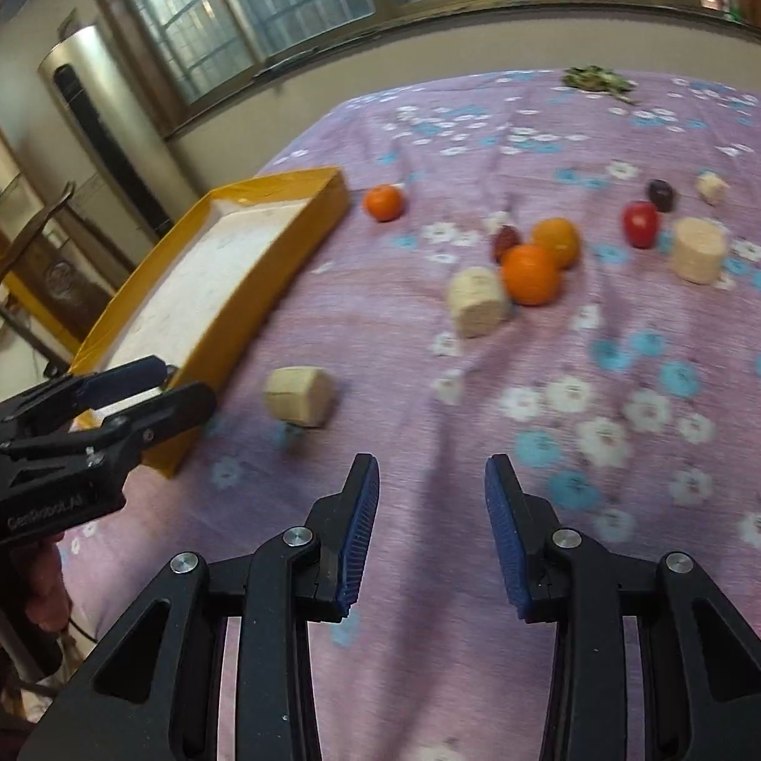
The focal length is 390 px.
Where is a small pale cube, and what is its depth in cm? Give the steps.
Pixel: (299, 395)
Endpoints: (292, 424), (306, 366)
Span in the image = sqrt((306 - 292)**2 + (424 - 366)**2) = 60 px
Physical span ~ 3.2 cm
Depth = focal length * physical span / span in the image = 390 * 3.2 / 60 = 20.8 cm
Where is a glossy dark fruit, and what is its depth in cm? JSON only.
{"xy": [661, 191], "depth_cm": 22.5}
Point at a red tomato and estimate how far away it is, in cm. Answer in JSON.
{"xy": [640, 223], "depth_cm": 20.7}
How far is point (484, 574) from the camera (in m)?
0.14
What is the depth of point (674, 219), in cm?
22.8
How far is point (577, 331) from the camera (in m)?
0.20
